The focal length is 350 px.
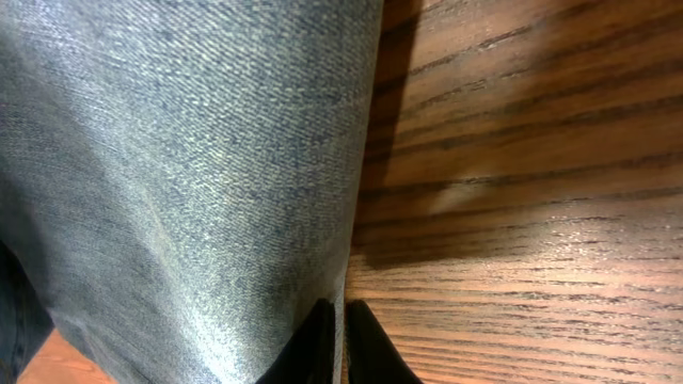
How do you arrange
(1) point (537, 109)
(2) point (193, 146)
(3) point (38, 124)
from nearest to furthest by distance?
(1) point (537, 109)
(2) point (193, 146)
(3) point (38, 124)

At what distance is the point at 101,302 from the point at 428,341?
0.164 metres

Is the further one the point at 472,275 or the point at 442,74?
the point at 472,275

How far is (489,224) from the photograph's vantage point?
8.1cm

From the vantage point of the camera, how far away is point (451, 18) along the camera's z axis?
6.4cm

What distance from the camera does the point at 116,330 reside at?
0.606ft

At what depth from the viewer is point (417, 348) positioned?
0.115 meters

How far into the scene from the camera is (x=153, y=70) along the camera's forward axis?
0.082 meters

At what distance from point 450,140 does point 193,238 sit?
77 millimetres

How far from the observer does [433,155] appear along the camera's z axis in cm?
7.9

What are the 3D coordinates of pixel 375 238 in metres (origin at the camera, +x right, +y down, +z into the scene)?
(0.010, 0.014, 0.099)

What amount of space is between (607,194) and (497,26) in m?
0.039

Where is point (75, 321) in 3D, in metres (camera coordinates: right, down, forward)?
(-0.157, 0.078, 0.204)

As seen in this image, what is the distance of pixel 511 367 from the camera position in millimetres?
100

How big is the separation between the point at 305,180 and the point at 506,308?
0.063 m

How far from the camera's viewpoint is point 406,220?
9.1 cm

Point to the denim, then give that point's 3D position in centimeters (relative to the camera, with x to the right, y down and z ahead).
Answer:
(193,172), at (-3.8, -0.5, 9.1)

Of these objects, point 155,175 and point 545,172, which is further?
point 155,175
